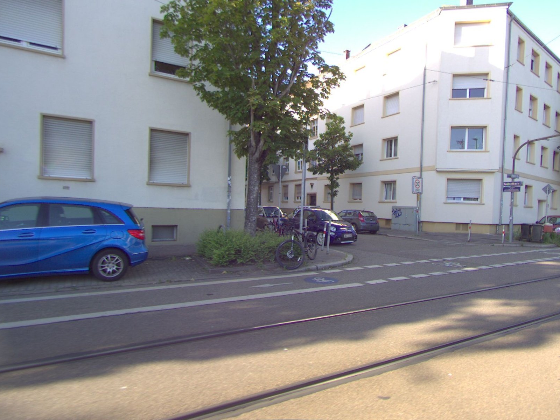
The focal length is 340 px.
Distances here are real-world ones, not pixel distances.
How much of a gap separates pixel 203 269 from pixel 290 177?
31.6 meters

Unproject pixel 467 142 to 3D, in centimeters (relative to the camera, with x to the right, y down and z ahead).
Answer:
(1396, -484, 2533)

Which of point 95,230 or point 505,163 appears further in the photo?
point 505,163

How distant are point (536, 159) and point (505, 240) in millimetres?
15113

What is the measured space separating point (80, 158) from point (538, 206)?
32333 mm

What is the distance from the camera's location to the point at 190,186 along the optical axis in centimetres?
1120

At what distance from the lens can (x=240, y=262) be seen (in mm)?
8274

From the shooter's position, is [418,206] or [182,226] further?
[418,206]

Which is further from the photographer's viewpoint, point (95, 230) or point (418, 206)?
point (418, 206)

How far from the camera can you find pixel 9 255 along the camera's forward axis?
617 cm

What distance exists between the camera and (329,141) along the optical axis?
2766cm

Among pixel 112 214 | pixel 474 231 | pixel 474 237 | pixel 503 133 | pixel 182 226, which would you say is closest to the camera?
pixel 112 214

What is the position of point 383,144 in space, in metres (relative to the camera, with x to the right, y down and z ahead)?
(8.03, -4.87, 26.62)

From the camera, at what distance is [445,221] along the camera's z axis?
2223cm

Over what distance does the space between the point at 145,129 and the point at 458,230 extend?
62.1 ft

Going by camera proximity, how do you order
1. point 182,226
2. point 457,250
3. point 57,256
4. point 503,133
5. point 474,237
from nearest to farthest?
point 57,256, point 182,226, point 457,250, point 474,237, point 503,133

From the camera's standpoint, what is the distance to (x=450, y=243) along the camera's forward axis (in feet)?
48.6

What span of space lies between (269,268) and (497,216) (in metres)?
20.1

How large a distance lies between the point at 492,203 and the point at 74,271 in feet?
76.0

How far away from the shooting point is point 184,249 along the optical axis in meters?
9.55

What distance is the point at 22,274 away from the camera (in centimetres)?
676

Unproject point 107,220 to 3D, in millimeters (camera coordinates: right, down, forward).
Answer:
(-3450, 201, 6997)

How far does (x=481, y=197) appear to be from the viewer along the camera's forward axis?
21.6 m
